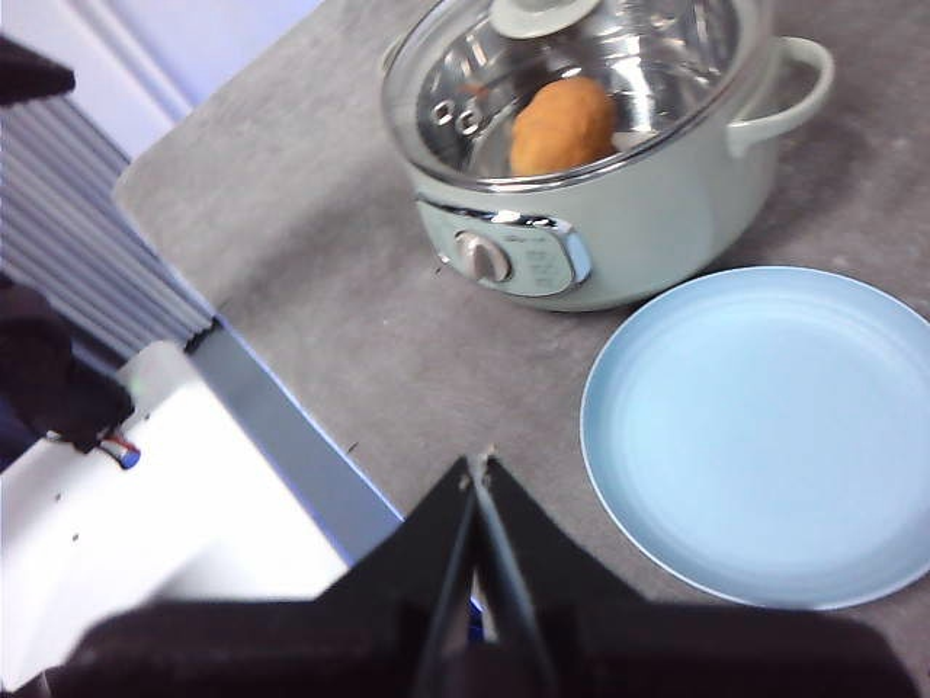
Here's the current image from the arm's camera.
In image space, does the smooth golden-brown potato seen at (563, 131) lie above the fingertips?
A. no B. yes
B

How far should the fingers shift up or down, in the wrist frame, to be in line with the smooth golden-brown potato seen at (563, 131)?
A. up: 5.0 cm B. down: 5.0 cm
A

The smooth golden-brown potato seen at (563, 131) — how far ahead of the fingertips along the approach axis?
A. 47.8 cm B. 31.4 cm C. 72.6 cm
B

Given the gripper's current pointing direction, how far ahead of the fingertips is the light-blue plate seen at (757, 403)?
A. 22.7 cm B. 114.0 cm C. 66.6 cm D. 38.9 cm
A

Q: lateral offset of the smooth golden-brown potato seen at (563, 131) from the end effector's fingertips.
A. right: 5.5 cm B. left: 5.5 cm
A

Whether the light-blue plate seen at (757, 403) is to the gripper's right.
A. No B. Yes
B

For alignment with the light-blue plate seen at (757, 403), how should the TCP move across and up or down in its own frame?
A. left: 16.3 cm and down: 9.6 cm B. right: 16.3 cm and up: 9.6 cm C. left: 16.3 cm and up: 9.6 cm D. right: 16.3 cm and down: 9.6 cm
D

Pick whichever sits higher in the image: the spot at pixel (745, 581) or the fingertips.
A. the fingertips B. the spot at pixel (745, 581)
A

